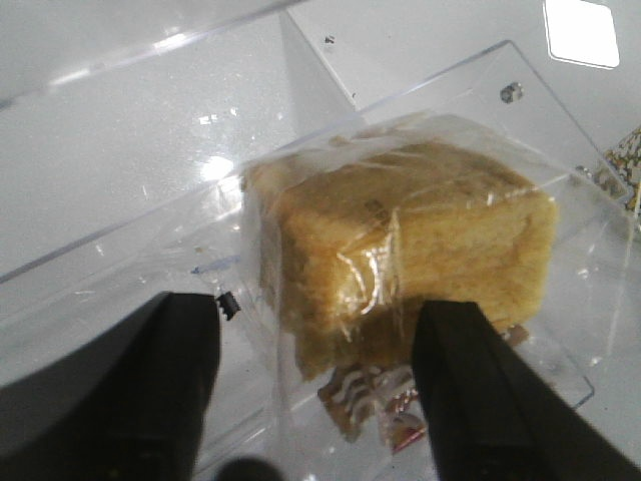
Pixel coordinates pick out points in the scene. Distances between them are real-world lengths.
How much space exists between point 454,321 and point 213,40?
0.282 m

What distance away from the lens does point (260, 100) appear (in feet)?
1.048

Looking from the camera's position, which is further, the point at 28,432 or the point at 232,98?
the point at 232,98

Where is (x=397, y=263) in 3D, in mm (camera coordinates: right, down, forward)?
(17, 10, 109)

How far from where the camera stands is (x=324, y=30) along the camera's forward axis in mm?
348

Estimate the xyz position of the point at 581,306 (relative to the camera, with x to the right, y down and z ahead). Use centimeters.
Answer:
(16.2, 5.5, 30.8)

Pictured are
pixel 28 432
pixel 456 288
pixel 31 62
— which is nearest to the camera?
pixel 28 432

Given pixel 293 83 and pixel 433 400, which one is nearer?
pixel 433 400

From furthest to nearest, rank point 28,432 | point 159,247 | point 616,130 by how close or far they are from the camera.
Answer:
point 616,130, point 159,247, point 28,432

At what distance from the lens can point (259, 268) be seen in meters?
0.132

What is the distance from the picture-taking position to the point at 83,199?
276 millimetres

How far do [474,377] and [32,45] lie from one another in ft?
1.065

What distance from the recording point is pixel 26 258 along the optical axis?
260 millimetres

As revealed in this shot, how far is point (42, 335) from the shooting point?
0.806ft

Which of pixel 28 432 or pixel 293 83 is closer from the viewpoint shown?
pixel 28 432

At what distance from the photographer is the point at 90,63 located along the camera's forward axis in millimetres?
305

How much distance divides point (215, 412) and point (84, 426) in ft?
0.610

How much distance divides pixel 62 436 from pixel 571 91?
0.393 m

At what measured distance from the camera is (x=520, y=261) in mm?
125

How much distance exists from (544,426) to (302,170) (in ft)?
0.260

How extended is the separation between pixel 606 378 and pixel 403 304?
24.7cm

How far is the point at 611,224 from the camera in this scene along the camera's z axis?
32.7 cm

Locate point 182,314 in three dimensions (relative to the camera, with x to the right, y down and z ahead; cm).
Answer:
(-2.9, 2.0, 10.4)
